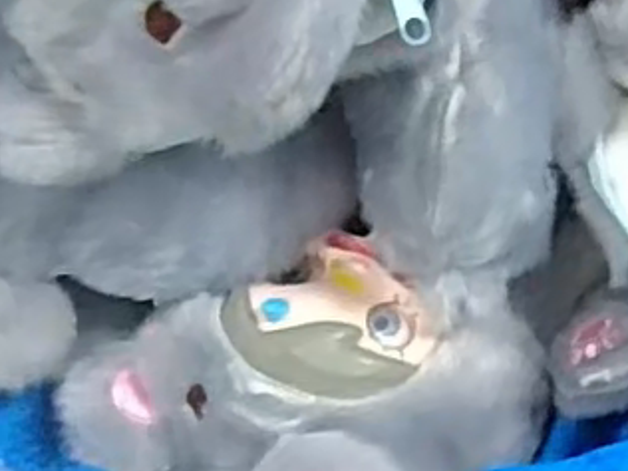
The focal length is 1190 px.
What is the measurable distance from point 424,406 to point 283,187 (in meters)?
0.075

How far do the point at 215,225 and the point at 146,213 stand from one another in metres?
0.019

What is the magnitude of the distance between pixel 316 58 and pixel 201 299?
0.441 feet

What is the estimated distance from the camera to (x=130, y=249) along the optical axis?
1.123 ft

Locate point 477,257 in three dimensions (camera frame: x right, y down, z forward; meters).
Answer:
(0.044, 0.006, 0.319)

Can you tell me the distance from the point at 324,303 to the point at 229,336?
0.092 ft

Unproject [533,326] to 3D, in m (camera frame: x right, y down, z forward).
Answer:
(0.068, 0.028, 0.363)

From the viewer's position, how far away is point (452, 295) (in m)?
0.327

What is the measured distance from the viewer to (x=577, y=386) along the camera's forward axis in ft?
1.135

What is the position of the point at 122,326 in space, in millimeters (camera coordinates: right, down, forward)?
(-56, 27, 370)

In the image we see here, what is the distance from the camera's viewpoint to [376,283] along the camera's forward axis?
348 mm

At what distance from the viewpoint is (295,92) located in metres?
0.236

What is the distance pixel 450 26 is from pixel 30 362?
16.1cm

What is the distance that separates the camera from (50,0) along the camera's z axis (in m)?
0.273

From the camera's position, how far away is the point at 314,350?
334mm

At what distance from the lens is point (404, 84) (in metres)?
0.294

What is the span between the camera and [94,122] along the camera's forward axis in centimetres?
28.9
